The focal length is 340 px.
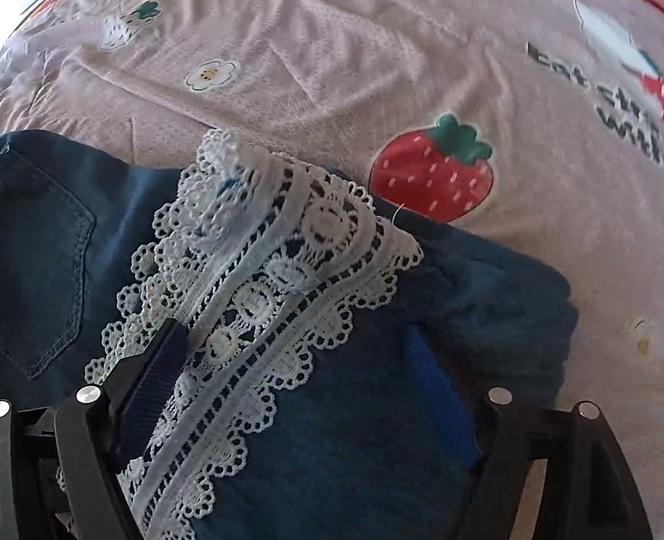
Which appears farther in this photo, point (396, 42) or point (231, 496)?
point (396, 42)

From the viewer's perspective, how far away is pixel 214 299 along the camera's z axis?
10.9cm

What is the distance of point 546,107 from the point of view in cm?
16.4

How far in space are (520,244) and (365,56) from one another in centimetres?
14.1

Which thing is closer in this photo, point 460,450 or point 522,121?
point 460,450

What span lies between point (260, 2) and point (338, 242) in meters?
0.236

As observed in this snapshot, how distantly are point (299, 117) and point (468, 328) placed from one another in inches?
5.27

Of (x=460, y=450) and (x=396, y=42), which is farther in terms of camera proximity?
(x=396, y=42)

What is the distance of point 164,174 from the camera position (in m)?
0.129

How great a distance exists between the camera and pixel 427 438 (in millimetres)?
98

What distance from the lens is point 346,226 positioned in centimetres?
10.0

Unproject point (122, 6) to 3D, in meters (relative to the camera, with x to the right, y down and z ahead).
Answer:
(-0.216, -0.276, 0.230)

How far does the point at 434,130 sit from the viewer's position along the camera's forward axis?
0.531 ft

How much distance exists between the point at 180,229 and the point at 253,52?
0.491ft

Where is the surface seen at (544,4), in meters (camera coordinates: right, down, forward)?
(0.206, -0.230, 0.196)

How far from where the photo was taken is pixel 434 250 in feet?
0.381

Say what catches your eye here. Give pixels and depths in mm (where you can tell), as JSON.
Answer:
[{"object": "pink strawberry-print bedspread", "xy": [409, 36], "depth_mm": 184}, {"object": "lace", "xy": [264, 283]}]

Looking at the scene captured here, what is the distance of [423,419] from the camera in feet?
0.327
